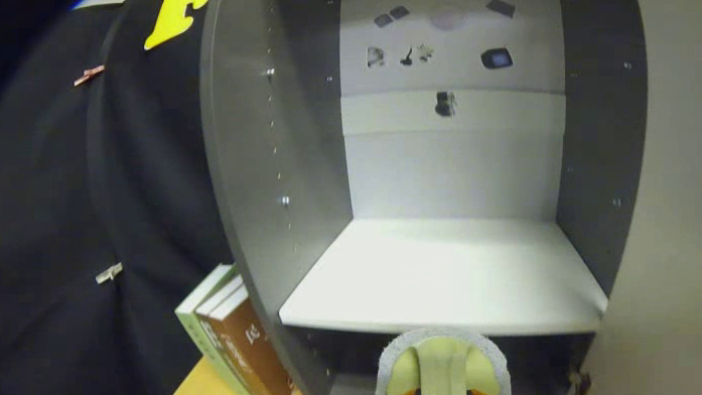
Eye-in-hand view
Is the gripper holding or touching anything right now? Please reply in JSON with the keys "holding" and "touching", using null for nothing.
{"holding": null, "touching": null}
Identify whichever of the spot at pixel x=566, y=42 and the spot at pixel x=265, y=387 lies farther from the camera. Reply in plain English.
In terms of distance to the camera, between the spot at pixel x=566, y=42 and the spot at pixel x=265, y=387 the larger belongs to the spot at pixel x=265, y=387.
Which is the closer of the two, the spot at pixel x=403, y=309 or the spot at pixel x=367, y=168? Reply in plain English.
Between the spot at pixel x=403, y=309 and the spot at pixel x=367, y=168, the one closer to the camera is the spot at pixel x=403, y=309.
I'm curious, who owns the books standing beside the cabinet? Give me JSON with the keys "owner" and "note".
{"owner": null, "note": "The photo can't show who owns the books, so I can't tell."}
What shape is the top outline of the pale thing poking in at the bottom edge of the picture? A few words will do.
Rounded, like an arch
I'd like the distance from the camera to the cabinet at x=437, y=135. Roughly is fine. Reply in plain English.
The camera depth at the cabinet at x=437, y=135 is 50 cm.
